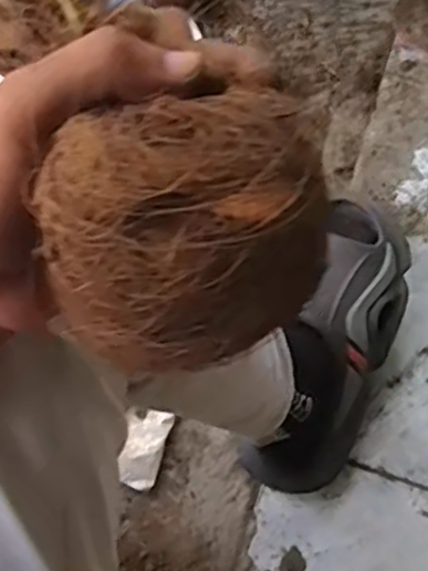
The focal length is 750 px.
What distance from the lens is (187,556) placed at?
0.739 m

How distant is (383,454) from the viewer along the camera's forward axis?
0.743 meters

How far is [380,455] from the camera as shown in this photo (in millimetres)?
743

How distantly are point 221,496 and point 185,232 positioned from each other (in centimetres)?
58.1

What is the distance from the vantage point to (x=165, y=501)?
744 mm

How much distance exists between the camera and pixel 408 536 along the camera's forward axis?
73.4 cm

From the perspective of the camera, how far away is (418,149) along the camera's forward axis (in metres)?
0.786

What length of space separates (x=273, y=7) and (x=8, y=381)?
642 mm

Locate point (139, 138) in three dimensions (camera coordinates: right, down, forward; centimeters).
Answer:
(-2.0, -4.0, 20.3)

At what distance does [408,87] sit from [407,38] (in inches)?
2.21

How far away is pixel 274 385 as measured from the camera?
1.742 ft

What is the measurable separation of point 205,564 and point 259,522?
2.59 inches

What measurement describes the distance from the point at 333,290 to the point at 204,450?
0.680 ft

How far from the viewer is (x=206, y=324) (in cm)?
21.9

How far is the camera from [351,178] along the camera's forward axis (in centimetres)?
78.6

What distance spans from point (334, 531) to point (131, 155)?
2.015 ft

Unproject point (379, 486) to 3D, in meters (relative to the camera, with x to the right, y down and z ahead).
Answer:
(0.162, 0.195, 0.739)

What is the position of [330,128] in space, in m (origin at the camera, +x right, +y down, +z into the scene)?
(0.126, -0.169, 0.798)
